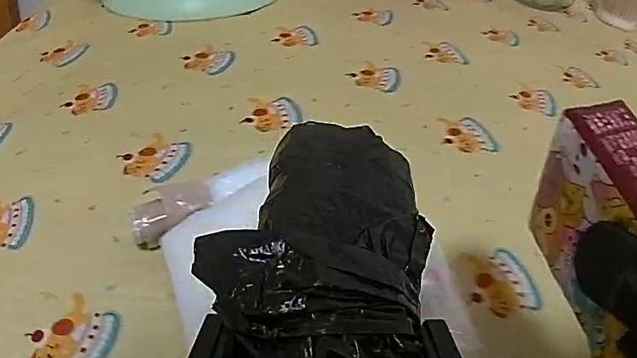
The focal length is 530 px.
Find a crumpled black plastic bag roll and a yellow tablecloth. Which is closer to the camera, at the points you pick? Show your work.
Crumpled black plastic bag roll: pixel (329, 280), depth ≈ 10.6 cm
Yellow tablecloth: pixel (40, 194), depth ≈ 24.1 cm
Depths: 10.6 < 24.1
Closer: crumpled black plastic bag roll
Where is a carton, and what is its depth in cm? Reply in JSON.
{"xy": [634, 177], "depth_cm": 11.0}
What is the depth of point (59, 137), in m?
0.278
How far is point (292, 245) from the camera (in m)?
0.109
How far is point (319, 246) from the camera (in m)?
0.111
